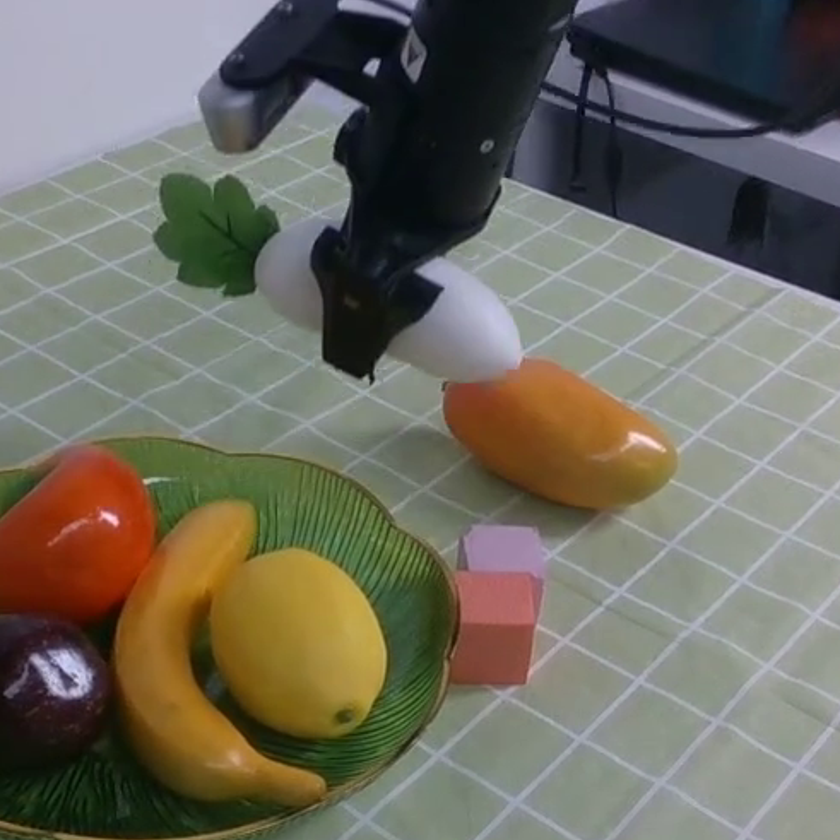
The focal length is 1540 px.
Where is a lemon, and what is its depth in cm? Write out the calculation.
Pixel: (295, 630)
Edge pixels: (252, 558), (345, 733)
Apparent size = √((345 − 252)² + (733 − 558)²) = 198 px
True size ≈ 7.9 cm
Distance from the camera = focal length × true size ÷ apparent size = 1540 × 7.9 ÷ 198 = 61.4 cm
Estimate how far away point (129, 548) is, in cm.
62.8
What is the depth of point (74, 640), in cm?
58.0
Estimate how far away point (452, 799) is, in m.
0.623
